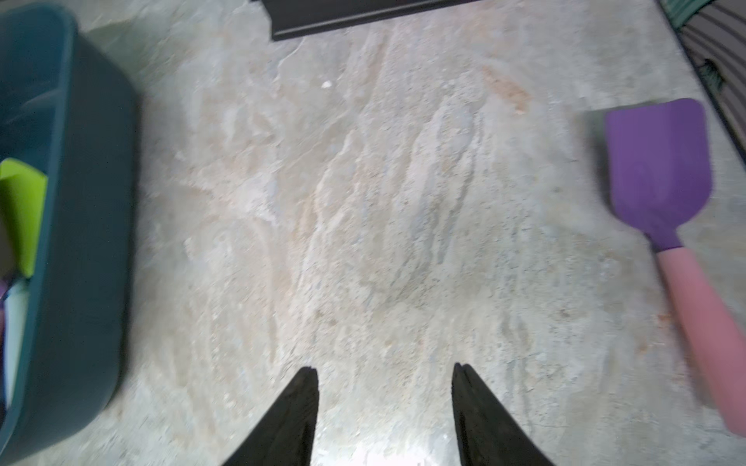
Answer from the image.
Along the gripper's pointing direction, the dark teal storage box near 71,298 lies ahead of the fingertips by 8 cm.
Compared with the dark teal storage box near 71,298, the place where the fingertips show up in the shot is lower.
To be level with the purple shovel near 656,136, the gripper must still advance 14 cm.
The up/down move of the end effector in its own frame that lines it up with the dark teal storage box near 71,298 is 3 cm down.
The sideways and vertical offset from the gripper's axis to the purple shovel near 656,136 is 21 cm right and 6 cm up.
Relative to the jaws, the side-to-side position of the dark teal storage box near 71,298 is 21 cm left.
